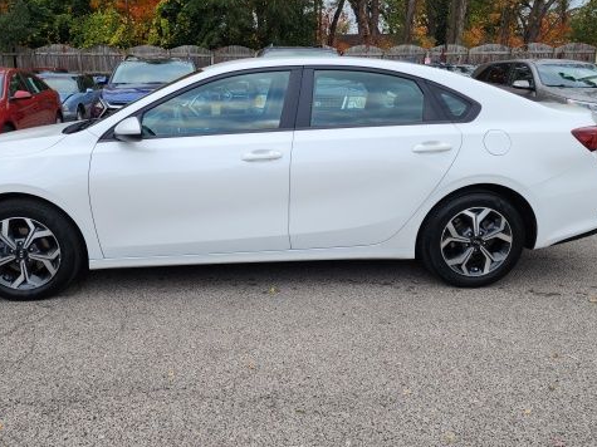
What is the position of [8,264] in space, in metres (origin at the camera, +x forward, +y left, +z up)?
(4.15, 2.01, -0.28)

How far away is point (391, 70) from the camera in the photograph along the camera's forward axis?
4.40 m

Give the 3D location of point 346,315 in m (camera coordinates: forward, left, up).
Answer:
(4.03, -0.31, -0.60)

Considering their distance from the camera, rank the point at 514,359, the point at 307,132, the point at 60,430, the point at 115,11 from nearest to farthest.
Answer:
the point at 60,430
the point at 514,359
the point at 307,132
the point at 115,11

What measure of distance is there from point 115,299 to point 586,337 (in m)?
3.06

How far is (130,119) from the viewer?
13.2 ft

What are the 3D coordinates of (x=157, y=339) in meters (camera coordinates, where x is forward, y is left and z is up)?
(3.67, 0.85, -0.70)

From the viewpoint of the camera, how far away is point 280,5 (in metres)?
27.5

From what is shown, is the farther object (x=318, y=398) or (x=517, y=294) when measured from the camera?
(x=517, y=294)

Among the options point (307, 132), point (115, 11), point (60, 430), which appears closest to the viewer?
point (60, 430)

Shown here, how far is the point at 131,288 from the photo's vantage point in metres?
4.49

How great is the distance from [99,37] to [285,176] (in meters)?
27.3

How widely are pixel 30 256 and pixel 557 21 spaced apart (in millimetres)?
54233

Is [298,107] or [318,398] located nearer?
[318,398]

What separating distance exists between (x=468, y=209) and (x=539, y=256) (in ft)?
4.35

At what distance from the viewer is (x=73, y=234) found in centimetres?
412

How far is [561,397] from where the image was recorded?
10.2 feet

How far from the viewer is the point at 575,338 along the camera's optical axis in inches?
147

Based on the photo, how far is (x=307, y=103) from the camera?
14.0 feet

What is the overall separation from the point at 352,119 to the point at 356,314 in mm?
1359

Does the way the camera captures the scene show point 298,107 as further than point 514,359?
Yes

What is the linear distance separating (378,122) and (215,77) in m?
1.20

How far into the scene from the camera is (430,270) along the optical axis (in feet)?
14.7
